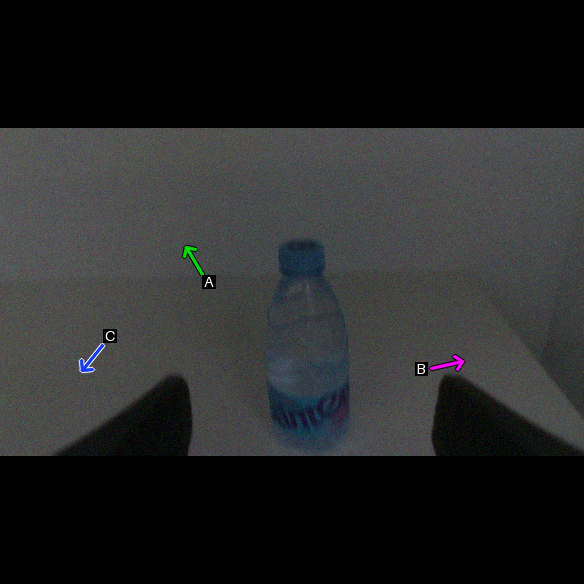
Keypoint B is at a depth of 416 mm.
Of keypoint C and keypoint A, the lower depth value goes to keypoint C.
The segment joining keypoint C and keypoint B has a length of 394 mm.
